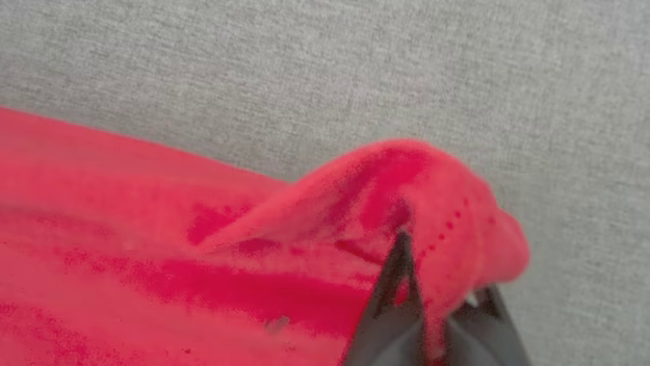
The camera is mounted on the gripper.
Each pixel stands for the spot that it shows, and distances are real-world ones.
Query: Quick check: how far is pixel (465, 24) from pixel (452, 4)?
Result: 9 millimetres.
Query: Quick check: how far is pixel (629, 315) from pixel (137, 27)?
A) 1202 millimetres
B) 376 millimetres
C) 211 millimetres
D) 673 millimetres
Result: C
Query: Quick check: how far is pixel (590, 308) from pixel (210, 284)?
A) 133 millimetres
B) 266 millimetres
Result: A
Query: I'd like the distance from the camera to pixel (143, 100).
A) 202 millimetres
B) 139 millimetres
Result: A
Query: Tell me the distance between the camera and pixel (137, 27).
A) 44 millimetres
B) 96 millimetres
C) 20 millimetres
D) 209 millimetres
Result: D
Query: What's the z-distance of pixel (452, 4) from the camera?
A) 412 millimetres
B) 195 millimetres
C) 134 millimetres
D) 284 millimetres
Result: B
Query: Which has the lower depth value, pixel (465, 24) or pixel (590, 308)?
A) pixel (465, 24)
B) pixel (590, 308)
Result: B
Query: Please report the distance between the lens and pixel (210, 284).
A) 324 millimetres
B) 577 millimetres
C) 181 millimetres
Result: C
